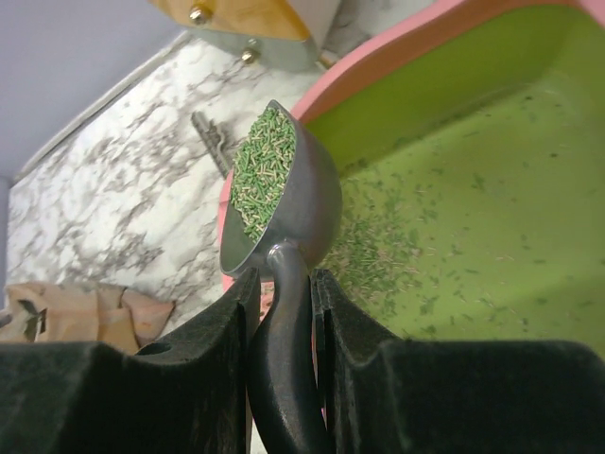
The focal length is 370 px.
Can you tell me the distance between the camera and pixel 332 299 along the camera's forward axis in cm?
10.6

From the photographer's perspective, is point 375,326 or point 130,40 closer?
point 375,326

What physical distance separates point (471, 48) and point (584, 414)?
313mm

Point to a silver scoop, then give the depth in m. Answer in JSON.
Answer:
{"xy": [301, 194], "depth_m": 0.156}

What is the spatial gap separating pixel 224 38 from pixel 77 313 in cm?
35.9

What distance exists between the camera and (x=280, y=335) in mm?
111

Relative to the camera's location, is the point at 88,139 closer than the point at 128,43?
No

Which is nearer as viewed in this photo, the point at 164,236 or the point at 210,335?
the point at 210,335

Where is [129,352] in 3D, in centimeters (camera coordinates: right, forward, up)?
(-23.3, 49.3, -16.5)

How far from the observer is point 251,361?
10.6cm

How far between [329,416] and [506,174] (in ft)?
1.00

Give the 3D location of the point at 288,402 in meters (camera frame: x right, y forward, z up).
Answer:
(-0.004, 0.093, -0.044)

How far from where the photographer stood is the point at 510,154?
1.056 feet

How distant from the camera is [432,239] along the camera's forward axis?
34.7 cm

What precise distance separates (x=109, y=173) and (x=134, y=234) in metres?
0.15

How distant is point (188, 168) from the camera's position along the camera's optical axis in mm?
555

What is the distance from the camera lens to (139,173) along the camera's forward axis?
62.1 centimetres

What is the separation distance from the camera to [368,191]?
389mm
